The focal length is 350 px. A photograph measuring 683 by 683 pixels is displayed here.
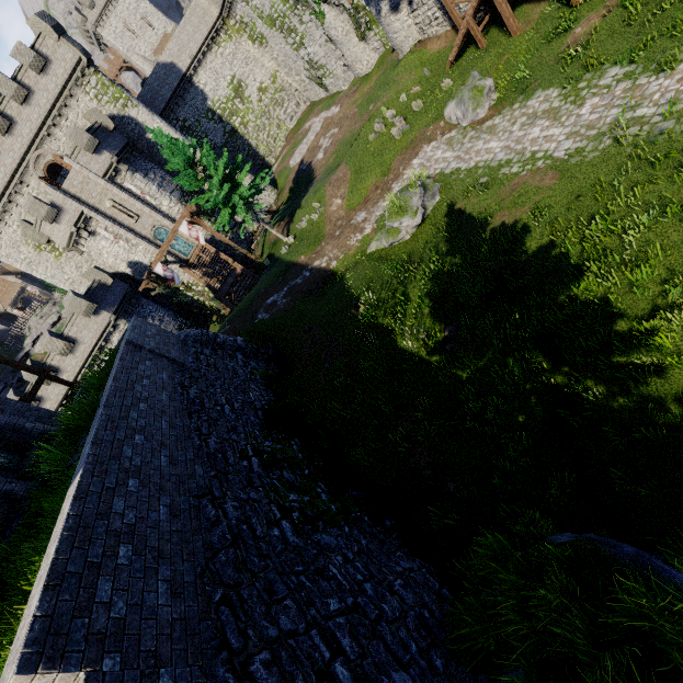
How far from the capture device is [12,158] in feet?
102

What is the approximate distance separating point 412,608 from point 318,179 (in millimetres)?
30650

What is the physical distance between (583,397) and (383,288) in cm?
842

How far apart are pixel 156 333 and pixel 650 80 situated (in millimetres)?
18603

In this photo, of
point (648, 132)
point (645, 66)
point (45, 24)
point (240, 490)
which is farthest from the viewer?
point (45, 24)

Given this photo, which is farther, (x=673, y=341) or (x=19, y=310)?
(x=19, y=310)

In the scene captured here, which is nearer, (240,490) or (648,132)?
(240,490)

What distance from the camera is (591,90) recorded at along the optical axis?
1198cm

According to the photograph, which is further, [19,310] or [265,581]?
[19,310]

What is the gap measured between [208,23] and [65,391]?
42755 millimetres

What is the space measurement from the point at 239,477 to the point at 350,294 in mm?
9769

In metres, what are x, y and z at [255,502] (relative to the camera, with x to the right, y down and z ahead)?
(-1.83, 3.45, 7.51)

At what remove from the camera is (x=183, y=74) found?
4072 centimetres

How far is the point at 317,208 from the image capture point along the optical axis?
2604 cm

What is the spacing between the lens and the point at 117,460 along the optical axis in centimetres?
656

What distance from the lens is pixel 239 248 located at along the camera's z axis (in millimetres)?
29300

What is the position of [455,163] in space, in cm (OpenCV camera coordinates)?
(531, -827, 1635)

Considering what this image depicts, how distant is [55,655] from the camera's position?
355 centimetres

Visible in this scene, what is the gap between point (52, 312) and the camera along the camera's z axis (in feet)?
202

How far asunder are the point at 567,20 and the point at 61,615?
870 inches

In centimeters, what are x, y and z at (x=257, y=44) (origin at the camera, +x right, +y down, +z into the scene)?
(-1014, -3578, 4257)

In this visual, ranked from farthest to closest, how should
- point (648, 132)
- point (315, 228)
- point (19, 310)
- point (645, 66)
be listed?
point (19, 310)
point (315, 228)
point (645, 66)
point (648, 132)

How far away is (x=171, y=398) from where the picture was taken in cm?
1006
